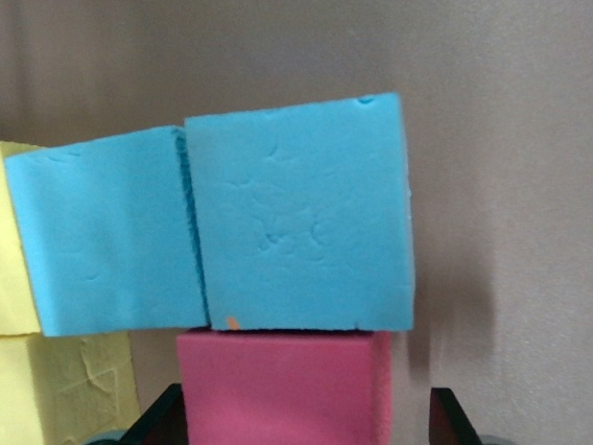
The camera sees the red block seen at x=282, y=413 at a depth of 11.4 cm.
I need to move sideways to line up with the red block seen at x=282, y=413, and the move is 0.5 cm to the left.
